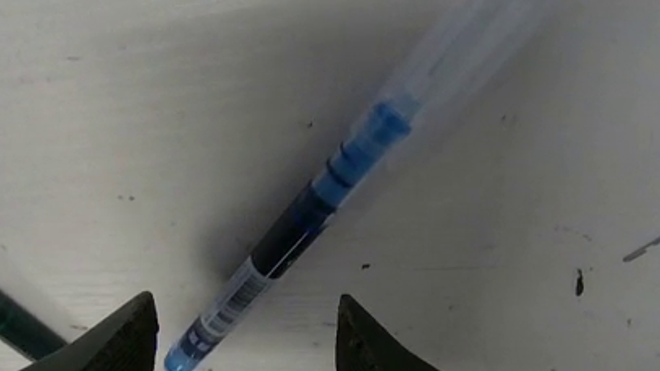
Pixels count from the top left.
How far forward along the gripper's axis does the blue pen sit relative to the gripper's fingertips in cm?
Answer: I'd say 2.0 centimetres.
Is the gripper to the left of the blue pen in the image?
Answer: yep
